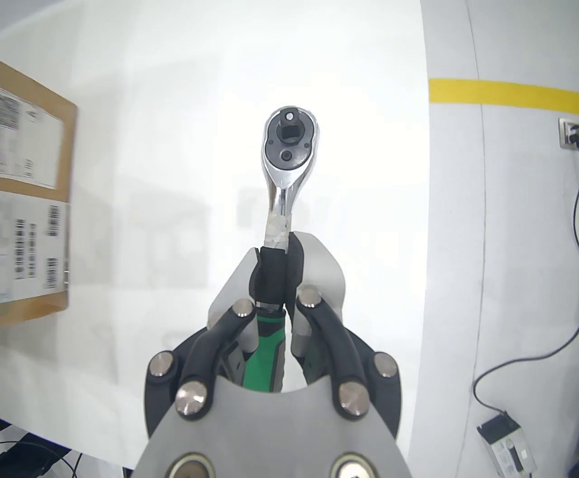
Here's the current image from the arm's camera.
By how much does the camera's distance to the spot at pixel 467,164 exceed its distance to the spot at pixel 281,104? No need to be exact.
0.52m

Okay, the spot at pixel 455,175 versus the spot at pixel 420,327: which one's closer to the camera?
the spot at pixel 420,327

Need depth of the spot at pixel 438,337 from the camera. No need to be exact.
0.72m

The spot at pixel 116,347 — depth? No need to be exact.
0.24m

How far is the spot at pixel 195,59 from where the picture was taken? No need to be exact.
0.21m

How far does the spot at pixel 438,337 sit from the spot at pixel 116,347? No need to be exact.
0.89m

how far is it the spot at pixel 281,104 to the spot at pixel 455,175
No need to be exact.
0.82m

